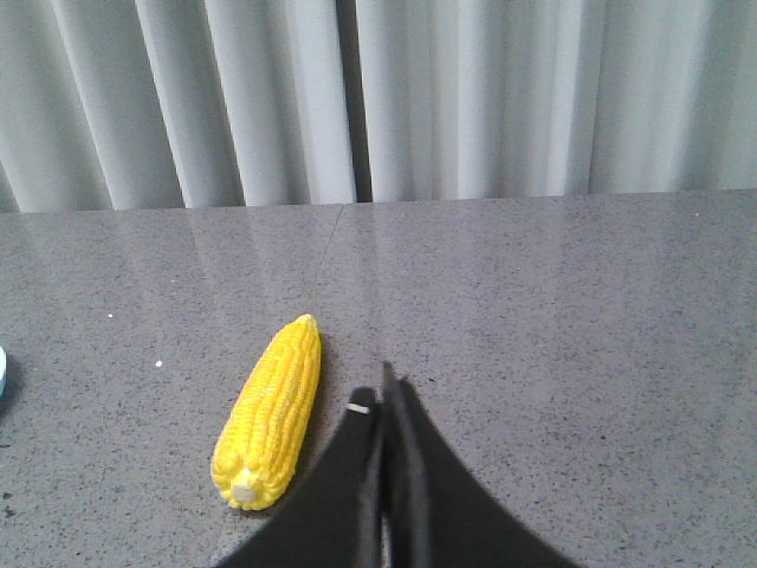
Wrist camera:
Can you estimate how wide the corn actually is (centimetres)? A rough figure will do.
5
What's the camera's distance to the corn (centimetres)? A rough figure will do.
34
